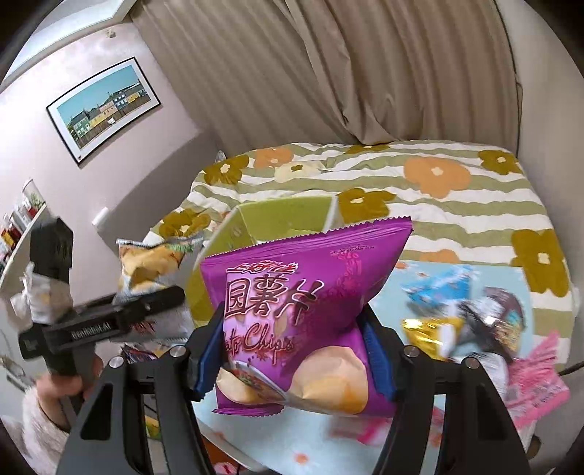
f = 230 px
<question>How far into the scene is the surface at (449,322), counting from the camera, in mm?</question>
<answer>roughly 217 millimetres</answer>
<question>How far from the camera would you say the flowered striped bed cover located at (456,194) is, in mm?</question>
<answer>roughly 629 millimetres</answer>
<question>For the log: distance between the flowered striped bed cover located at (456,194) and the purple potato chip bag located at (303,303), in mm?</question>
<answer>roughly 834 millimetres</answer>
